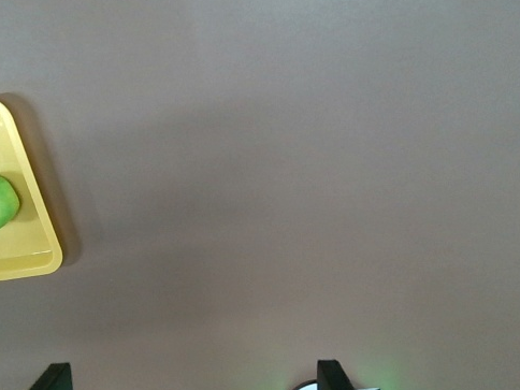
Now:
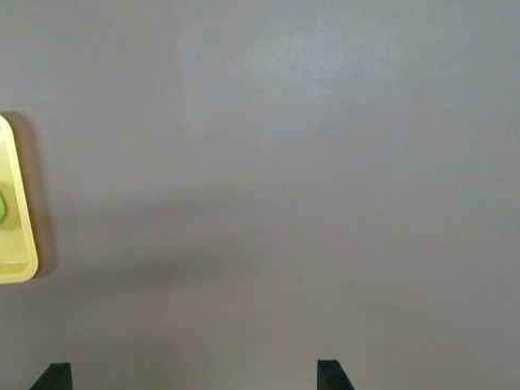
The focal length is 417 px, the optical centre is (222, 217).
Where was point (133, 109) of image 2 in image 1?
[142, 76]
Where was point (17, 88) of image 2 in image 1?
[10, 66]
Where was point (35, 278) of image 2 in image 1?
[62, 267]
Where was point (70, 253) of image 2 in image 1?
[94, 238]
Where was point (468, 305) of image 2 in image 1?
out of view
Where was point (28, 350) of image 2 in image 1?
[66, 335]
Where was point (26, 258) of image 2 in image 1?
[49, 248]
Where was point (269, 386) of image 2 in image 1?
[313, 352]
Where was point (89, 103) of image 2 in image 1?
[92, 75]
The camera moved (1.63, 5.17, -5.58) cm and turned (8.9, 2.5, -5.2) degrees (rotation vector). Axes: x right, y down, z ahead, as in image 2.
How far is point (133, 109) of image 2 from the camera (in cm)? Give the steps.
In image 1: (142, 76)
Lens distortion: small
Corrected for the turn = (142, 76) rotated by (-8.9, -2.5, 5.2) degrees = (136, 137)
Disparity in y = 137 - 109 = 28 px
Pixels from centre = 137 - 217 = -80 px
Depth = (focal length * move down - pixels from centre * move ahead) / disparity = (417 * 5.17 - (-80) * (-5.58)) / 28 = (2155.89 - 446.4) / 28 = 1709.49 / 28 = 61.1 cm
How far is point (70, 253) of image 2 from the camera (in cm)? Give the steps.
In image 1: (94, 238)
Lens distortion: small
Corrected for the turn = (94, 238) rotated by (-8.9, -2.5, 5.2) degrees = (67, 292)
Disparity in y = 292 - 253 = 39 px
Pixels from centre = 292 - 217 = 75 px
Depth = (focal length * move down - pixels from centre * move ahead) / disparity = (417 * 5.17 - 75 * (-5.58)) / 39 = (2155.89 - (-418.5)) / 39 = 2574.39 / 39 = 66.0 cm
